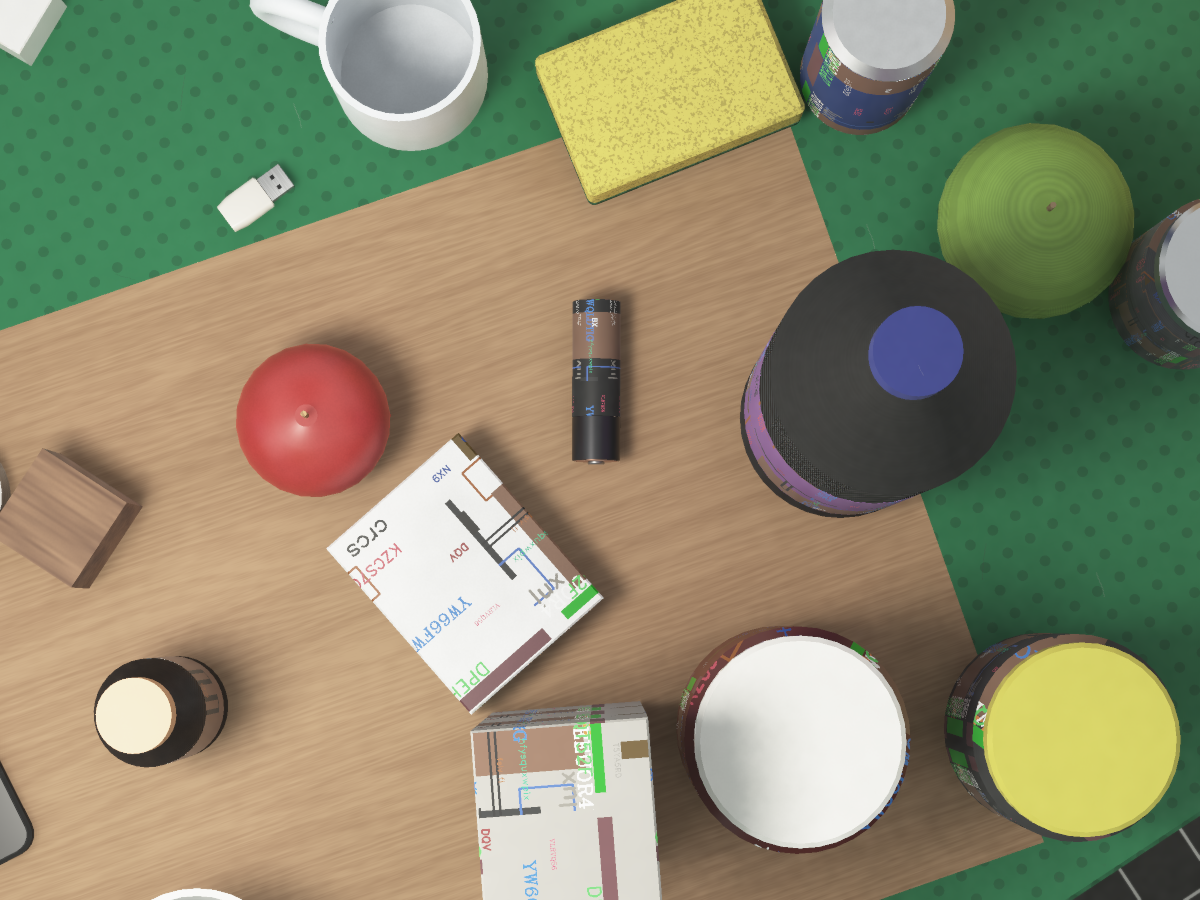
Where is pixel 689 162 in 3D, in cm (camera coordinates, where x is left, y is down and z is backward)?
(-3.9, -12.5, -124.7)

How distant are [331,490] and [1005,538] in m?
0.295

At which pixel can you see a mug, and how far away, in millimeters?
[394,63], 1262 millimeters

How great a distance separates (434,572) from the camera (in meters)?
1.224

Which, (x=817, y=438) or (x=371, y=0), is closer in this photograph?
(x=817, y=438)

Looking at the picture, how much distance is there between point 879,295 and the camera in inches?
38.96

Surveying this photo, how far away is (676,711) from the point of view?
4.096 feet

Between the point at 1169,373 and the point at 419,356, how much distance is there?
1.082 ft

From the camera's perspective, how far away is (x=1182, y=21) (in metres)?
1.267

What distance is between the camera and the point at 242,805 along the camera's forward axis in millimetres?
1246

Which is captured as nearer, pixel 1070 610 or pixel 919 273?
pixel 919 273

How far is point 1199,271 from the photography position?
1.151 meters

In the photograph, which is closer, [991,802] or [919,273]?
[919,273]

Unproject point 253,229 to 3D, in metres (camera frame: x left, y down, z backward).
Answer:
(0.153, -0.097, -1.262)

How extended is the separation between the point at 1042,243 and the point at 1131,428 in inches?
4.53

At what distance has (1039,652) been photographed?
1133 millimetres

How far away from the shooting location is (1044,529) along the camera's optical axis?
125.3cm

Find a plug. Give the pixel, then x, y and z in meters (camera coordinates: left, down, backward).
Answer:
[255,198], at (0.151, -0.110, -1.255)

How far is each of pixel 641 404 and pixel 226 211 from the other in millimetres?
201
